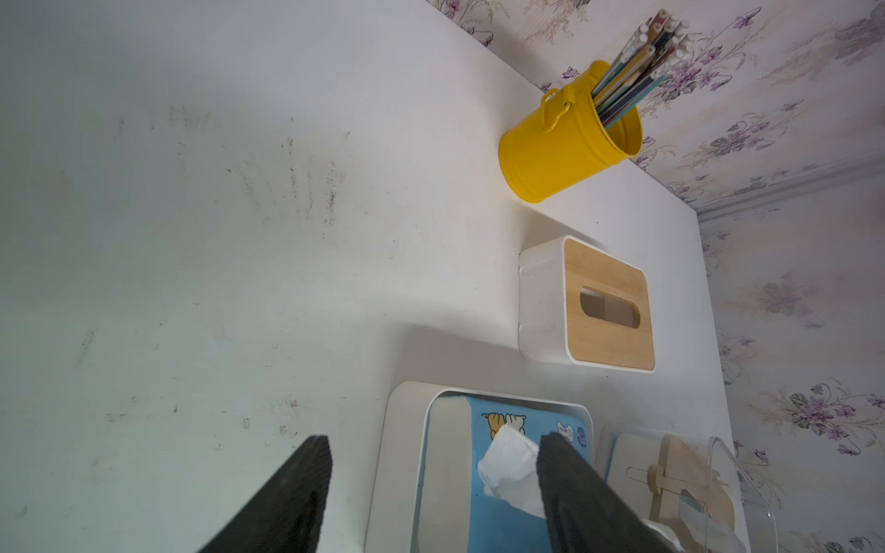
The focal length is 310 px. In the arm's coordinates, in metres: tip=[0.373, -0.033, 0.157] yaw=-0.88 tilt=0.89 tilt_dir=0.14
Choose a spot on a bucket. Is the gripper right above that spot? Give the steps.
Bucket: at (560, 147)
Going straight down, the gripper lands at: (320, 398)
Error right in the picture ≈ 0.193 m
Error up in the picture ≈ 0.214 m
Picture right, in the arm's axes = (cos(yaw), sin(yaw)) = (cos(-0.88), sin(-0.88)) = (0.637, -0.771)
Picture up, in the arm's axes = (-sin(yaw), cos(yaw)) = (0.771, 0.637)
Move = error right × picture right + error up × picture up = 0.193 × (0.637, -0.771) + 0.214 × (0.771, 0.637) = (0.288, -0.012) m
Target = tip + move = (0.373, -0.033) + (0.288, -0.012) = (0.661, -0.045) m
Distance to move = √(0.288² + (-0.012)²) = 0.288 m
Lined up (within 0.02 m)? 0.288 ≥ 0.02, so no
